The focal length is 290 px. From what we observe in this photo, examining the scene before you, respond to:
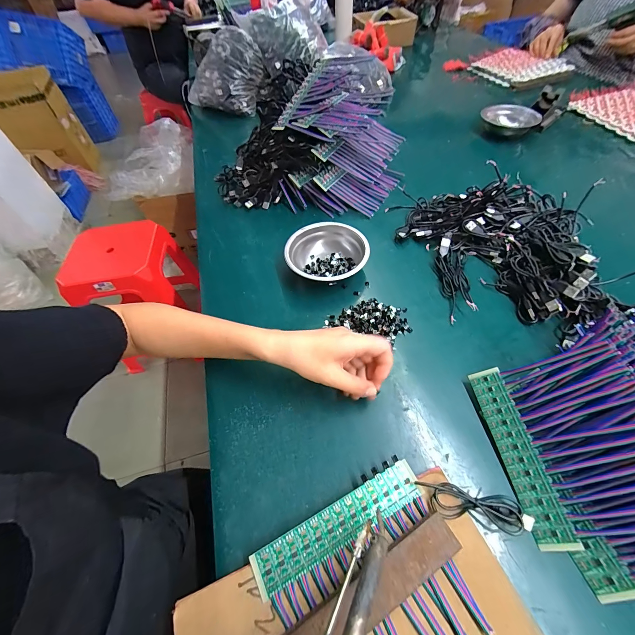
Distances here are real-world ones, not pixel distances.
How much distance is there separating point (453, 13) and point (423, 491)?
265.7 cm

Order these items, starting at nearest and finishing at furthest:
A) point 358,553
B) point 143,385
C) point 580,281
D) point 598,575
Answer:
point 358,553, point 598,575, point 580,281, point 143,385

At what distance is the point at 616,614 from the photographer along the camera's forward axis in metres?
0.236

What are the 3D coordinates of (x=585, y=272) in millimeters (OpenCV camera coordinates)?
(367, -62, 393)

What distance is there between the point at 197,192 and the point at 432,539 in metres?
0.728

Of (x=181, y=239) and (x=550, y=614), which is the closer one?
(x=550, y=614)

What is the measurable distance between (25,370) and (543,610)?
1.578 ft

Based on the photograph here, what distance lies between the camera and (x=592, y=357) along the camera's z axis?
0.877 ft

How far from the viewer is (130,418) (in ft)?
3.695

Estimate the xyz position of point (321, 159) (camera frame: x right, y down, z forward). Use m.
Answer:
(0.007, -0.300, 0.546)

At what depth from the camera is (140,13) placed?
1.577 m

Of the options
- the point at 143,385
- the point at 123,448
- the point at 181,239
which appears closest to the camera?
the point at 123,448

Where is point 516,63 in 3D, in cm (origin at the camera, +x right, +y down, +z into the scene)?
(67.7, -86.6, 97.7)

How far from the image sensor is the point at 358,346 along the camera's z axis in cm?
29.5

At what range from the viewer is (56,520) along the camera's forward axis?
7.63 inches

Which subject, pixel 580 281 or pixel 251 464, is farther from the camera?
pixel 580 281

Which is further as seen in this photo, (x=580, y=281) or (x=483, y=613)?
(x=580, y=281)

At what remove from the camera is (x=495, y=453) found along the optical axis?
312mm

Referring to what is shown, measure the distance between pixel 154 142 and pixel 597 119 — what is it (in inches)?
74.29

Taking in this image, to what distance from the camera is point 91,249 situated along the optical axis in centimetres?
95.6

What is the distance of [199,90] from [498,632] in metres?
1.270

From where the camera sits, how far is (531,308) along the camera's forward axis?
1.288 ft

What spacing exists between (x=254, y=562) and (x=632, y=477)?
32.4 cm
